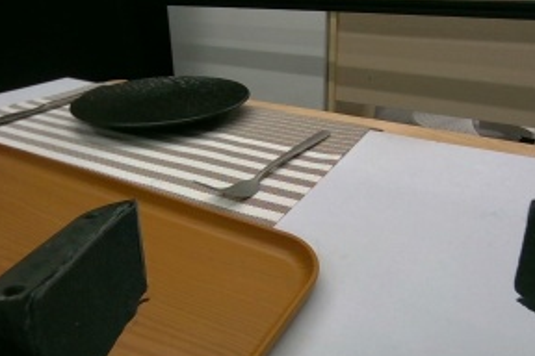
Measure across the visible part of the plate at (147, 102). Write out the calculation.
Real size ≈ 20.0 cm
Edges: (71, 108), (247, 96)
Size in the image = √((247 − 71)² + (108 − 96)²) = 176 px
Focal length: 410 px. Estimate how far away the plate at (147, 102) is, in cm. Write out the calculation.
Distance from the camera = focal length × real size / size in the image = 410 × 20.0 / 176 = 46.6 cm
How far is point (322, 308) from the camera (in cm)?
21.3
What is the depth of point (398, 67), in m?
1.416
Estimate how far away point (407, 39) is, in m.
1.360
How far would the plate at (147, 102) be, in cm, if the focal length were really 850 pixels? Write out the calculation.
Distance from the camera = focal length × real size / size in the image = 850 × 20.0 / 176 = 96.6 cm
